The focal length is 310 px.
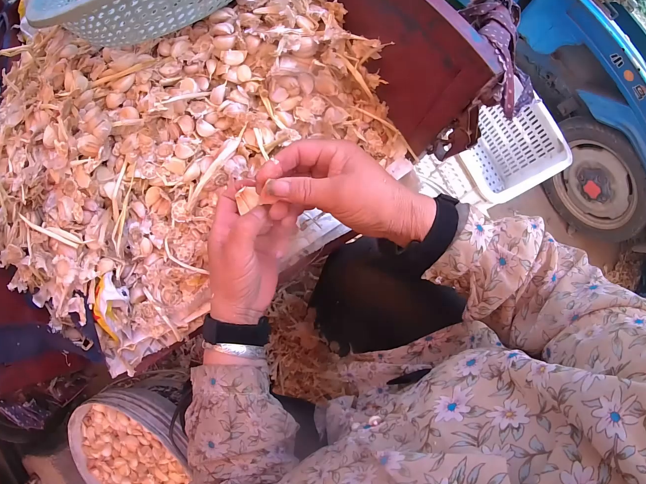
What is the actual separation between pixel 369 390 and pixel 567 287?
0.27m

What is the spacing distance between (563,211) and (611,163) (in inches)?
12.11

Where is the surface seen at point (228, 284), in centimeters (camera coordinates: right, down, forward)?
(-7.9, 3.4, 24.3)

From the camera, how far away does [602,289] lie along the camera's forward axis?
0.16 m

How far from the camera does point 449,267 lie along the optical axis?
0.23 m

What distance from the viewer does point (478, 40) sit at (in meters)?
0.19

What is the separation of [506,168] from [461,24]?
2.642ft

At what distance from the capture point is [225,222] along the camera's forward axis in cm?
26.7

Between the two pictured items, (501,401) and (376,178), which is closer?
(501,401)

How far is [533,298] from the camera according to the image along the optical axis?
0.695 ft

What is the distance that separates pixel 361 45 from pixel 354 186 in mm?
198

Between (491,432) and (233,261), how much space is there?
0.22 metres

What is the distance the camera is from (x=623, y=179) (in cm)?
57.8

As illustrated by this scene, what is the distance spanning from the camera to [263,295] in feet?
0.92

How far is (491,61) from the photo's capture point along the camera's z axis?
7.35 inches

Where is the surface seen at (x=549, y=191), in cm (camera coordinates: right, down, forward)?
(80.8, -20.0, 86.4)

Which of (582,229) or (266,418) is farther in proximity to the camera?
(582,229)

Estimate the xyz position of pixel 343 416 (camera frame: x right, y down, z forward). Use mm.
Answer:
(21, 207, 318)

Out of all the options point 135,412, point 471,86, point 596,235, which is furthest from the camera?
point 596,235

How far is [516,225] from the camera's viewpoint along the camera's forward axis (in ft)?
0.72

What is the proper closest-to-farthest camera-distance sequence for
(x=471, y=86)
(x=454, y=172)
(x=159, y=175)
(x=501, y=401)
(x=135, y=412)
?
(x=501, y=401) → (x=471, y=86) → (x=159, y=175) → (x=135, y=412) → (x=454, y=172)

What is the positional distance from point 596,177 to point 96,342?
1.22 meters

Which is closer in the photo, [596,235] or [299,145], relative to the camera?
[299,145]
